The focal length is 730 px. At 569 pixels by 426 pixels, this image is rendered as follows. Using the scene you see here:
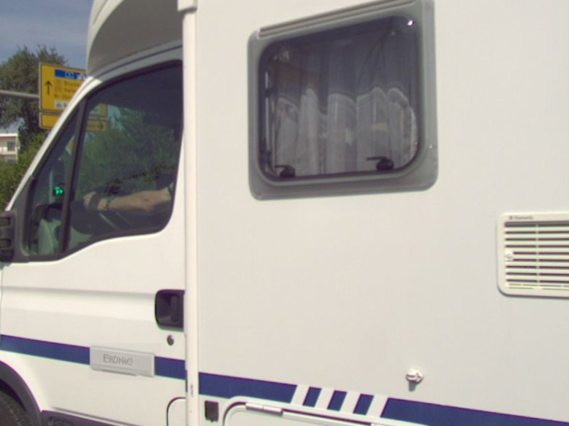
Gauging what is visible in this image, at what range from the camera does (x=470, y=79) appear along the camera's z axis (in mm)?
1785

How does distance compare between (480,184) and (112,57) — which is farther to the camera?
(112,57)

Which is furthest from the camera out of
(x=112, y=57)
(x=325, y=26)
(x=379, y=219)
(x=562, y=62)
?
(x=112, y=57)

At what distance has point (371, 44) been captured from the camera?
2.10 meters

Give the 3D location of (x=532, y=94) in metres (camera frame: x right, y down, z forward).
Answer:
(0.57, -0.27, 1.74)

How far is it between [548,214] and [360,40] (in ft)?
2.36

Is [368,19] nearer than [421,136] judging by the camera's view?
No

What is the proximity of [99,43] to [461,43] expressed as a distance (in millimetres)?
1560

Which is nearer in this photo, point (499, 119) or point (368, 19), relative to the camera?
point (499, 119)

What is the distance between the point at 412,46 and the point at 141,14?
1.07 m

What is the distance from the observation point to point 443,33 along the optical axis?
182 centimetres

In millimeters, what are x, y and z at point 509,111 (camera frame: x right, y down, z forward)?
(516, -230, 1756)

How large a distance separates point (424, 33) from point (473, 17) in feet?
0.64

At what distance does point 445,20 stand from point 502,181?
0.40 metres

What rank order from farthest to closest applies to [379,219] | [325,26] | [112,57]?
[112,57], [325,26], [379,219]

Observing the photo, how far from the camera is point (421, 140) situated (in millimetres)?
1983

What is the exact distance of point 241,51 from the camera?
2039mm

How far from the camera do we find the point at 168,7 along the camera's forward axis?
2203mm

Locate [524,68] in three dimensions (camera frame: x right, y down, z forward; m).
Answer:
(0.55, -0.32, 1.74)

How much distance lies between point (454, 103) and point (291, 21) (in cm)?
49

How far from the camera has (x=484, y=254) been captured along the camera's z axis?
5.69 ft

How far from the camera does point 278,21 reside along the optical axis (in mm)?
2013

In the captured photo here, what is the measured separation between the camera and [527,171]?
175 cm
